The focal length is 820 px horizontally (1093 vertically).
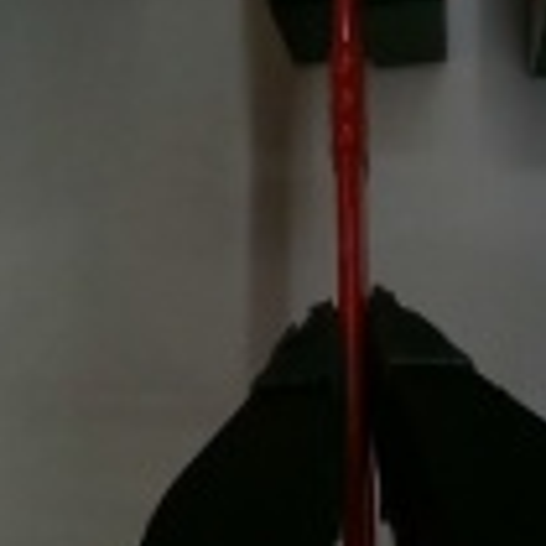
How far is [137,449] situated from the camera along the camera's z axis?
0.710 ft

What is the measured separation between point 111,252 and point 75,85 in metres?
0.039

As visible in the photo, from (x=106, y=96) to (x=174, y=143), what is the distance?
23 mm

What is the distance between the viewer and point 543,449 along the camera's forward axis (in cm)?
9.4

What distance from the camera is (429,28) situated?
196 millimetres

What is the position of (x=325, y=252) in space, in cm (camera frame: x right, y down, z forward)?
(1.4, -0.4, 21.3)

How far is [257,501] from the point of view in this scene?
88 mm

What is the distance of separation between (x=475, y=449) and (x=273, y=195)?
0.129 m

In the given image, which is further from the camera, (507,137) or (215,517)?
(507,137)

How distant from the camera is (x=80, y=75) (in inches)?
9.24

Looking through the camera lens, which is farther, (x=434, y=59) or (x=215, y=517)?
(x=434, y=59)

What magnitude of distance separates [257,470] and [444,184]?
0.420 ft

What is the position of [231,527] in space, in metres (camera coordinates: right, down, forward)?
(-0.004, 0.020, 0.084)

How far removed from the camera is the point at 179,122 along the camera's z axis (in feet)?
0.743

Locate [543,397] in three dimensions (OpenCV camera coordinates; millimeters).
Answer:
(66, 23, 197)

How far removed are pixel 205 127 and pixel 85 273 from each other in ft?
0.146

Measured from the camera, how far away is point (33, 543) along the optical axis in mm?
219

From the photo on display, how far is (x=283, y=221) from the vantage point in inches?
8.53

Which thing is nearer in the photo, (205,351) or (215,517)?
(215,517)

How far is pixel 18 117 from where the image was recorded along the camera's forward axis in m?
0.237

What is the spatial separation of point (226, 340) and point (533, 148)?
0.087 m
